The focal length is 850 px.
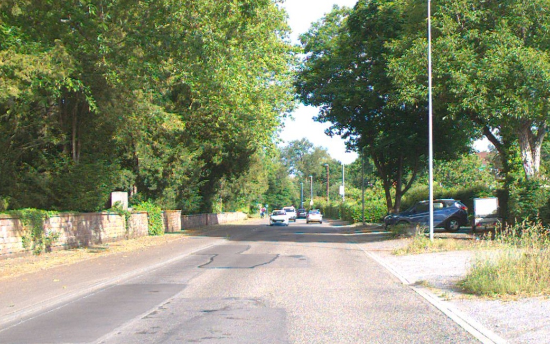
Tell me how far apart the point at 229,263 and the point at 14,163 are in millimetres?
15382

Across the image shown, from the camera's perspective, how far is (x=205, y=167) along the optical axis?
6818 centimetres

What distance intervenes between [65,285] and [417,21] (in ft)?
78.1

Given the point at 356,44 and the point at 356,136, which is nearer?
the point at 356,44

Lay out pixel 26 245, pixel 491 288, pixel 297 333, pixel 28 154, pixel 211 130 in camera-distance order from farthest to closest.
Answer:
pixel 211 130
pixel 28 154
pixel 26 245
pixel 491 288
pixel 297 333

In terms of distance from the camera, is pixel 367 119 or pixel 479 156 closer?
pixel 367 119

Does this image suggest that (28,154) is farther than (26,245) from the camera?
Yes

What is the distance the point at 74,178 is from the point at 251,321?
24.5 meters

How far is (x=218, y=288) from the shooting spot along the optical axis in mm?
16300

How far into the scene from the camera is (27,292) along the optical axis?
15.1 metres

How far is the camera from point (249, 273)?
781 inches

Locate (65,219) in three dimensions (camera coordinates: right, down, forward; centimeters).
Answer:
(-762, 166, 3171)

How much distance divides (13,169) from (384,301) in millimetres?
24801

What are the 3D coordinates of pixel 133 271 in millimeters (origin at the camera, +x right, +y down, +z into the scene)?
(-3255, 2197, 19965)

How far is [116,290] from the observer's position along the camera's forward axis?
15.9m

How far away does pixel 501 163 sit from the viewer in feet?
151

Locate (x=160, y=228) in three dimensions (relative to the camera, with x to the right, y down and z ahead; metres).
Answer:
(-6.57, 3.10, 49.63)

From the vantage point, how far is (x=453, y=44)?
3080 cm

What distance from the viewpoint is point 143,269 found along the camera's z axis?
2095cm

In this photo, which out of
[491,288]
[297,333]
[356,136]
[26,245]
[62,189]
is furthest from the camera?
[356,136]

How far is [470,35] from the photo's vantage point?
3069cm

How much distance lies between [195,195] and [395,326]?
190 feet

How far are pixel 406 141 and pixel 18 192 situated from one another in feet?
86.2
